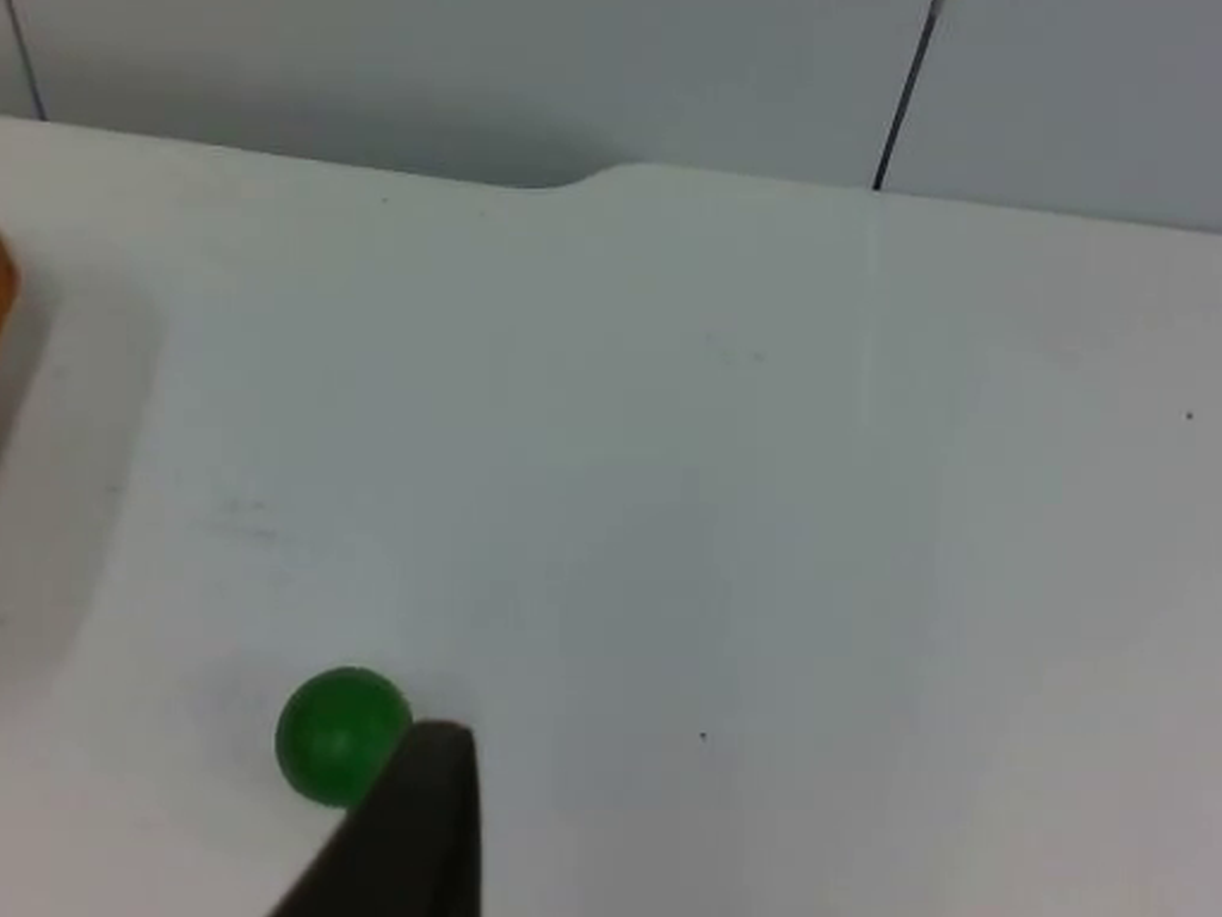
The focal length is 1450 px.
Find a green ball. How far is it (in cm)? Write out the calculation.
Position in the image: (347, 717)
Endpoints: (299, 789), (376, 674)
Size in pixels = √((376 − 299)² + (789 − 674)²) = 138 px
True size ≈ 4.3 cm
Depth = focal length × true size ÷ size in pixels = 1450 × 4.3 ÷ 138 = 45.2 cm
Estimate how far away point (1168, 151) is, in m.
0.648
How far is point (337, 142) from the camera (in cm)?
71.0
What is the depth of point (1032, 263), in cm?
66.8
